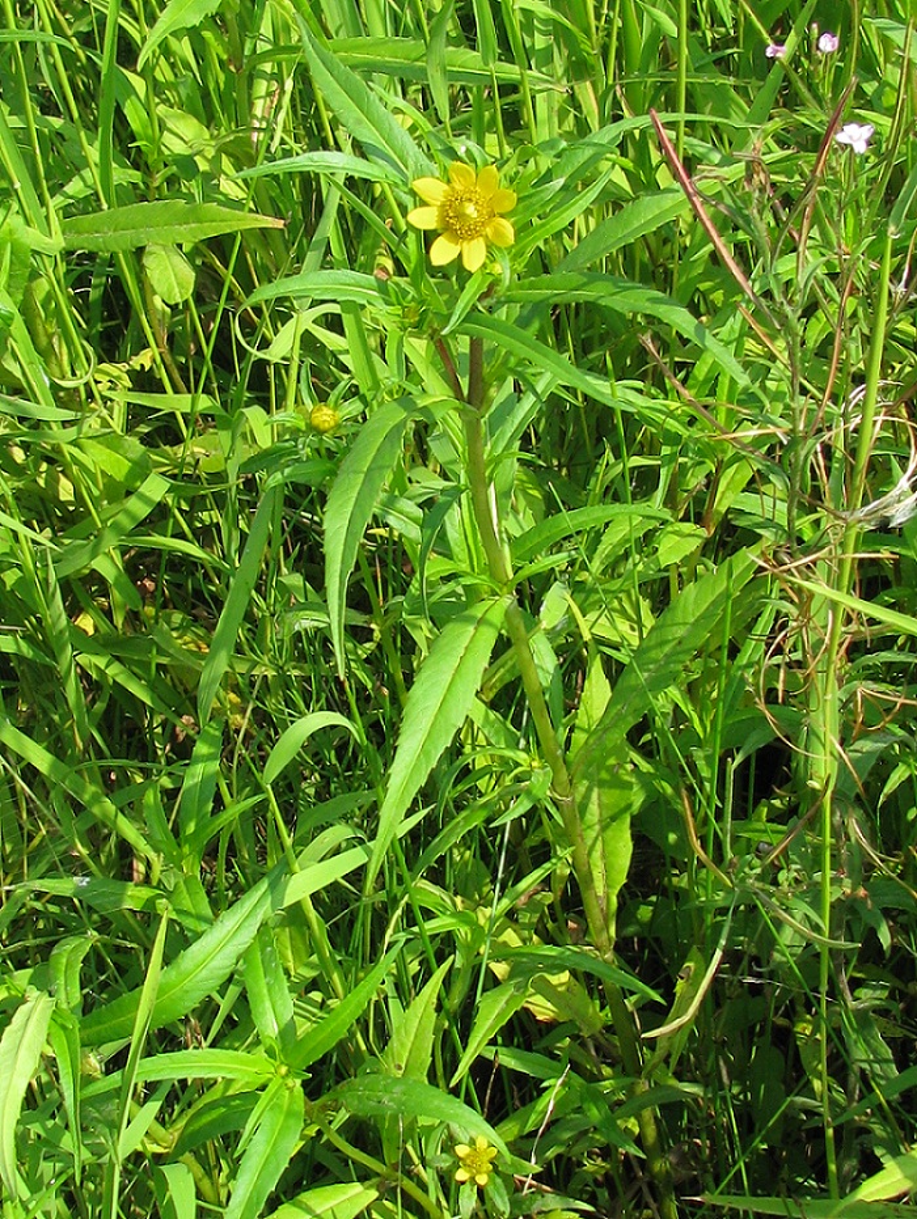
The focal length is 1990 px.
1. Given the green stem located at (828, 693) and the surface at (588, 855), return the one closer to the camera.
The green stem located at (828, 693).
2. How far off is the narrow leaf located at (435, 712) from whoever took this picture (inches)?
Approx. 25.6 in.
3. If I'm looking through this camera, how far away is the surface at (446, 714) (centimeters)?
Approx. 64.8 cm.
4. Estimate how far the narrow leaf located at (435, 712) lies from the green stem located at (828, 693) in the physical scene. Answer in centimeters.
Approx. 13.5 cm.
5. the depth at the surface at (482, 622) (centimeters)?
Approx. 68.4 cm.
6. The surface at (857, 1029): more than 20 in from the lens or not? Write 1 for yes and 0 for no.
1
